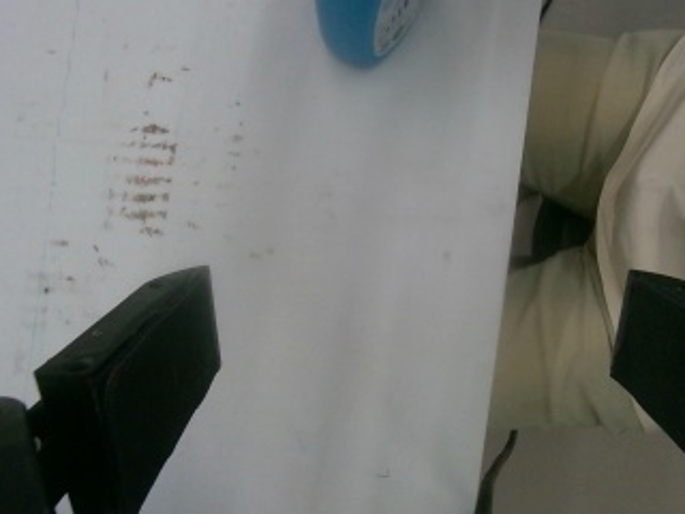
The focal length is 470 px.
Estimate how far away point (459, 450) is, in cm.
29.7
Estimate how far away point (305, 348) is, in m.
0.299
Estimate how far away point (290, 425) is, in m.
0.298
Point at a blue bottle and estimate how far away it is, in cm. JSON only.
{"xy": [367, 26], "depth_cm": 24.5}
